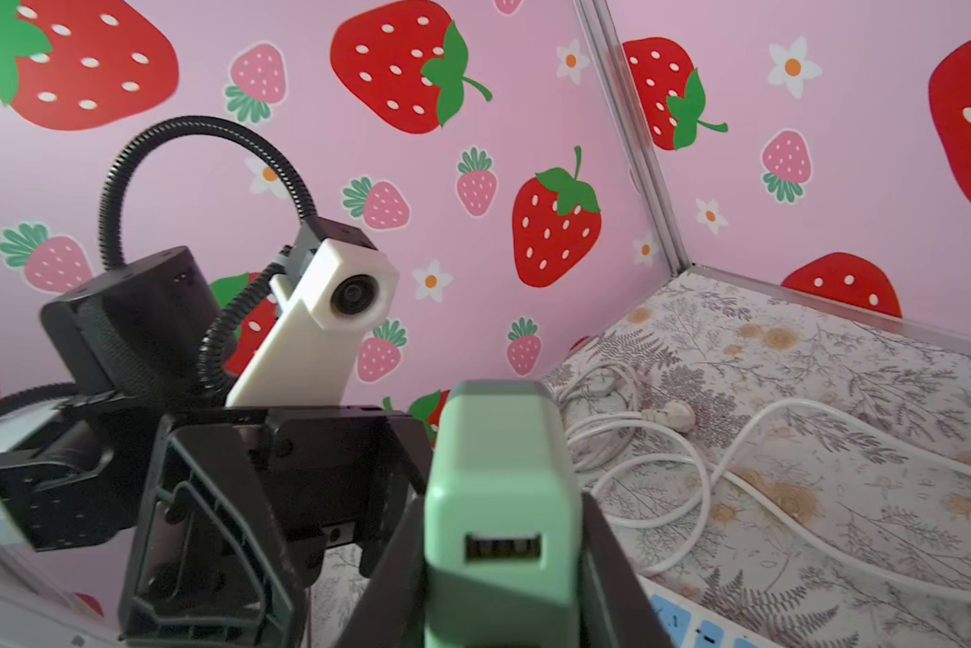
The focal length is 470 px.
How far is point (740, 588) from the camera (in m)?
0.385
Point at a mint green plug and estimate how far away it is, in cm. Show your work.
Pixel: (505, 496)
Edges: (424, 534), (581, 534)
Span in pixels = 581 - 424 = 157 px
True span ~ 2.6 cm
Distance = focal length * true span / span in pixels = 470 * 2.6 / 157 = 7.8 cm
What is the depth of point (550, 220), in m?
0.779
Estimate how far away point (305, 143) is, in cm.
62.6
